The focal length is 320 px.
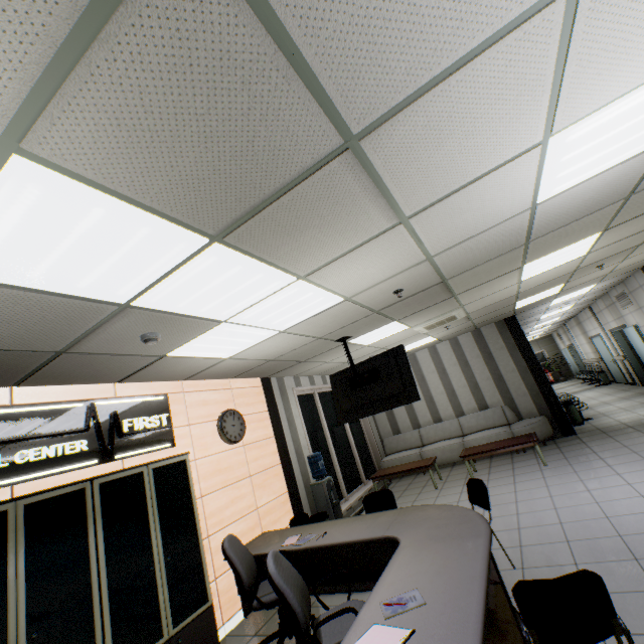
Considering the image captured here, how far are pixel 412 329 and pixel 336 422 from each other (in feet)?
12.3

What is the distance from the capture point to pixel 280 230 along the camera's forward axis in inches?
85.0

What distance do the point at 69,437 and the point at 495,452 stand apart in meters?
7.43

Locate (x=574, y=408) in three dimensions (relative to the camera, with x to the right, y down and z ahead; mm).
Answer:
(6966, 2378, 8898)

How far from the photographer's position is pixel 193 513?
375cm

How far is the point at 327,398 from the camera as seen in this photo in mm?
8977

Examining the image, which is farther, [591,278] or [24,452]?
[591,278]

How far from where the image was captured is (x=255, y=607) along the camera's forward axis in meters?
3.25

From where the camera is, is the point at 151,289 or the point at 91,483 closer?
the point at 151,289

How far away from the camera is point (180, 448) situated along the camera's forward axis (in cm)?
453

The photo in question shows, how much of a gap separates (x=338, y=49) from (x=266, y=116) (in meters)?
0.37

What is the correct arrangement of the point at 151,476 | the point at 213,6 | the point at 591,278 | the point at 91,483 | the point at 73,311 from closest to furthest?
1. the point at 213,6
2. the point at 73,311
3. the point at 91,483
4. the point at 151,476
5. the point at 591,278

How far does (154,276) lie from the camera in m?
2.21

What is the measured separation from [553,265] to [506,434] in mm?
4772

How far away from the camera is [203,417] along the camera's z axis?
5.07 meters

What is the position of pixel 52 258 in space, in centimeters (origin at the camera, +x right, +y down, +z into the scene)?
(-148, -35, 177)

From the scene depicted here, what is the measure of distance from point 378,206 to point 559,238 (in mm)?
3178

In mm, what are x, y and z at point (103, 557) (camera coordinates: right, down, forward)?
(-1966, 2120, 2893)

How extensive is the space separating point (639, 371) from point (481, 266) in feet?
39.2

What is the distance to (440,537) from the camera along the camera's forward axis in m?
2.94

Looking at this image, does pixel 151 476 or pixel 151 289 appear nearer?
pixel 151 289

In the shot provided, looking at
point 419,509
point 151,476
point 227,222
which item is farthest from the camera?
point 419,509

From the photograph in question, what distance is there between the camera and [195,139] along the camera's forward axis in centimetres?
138
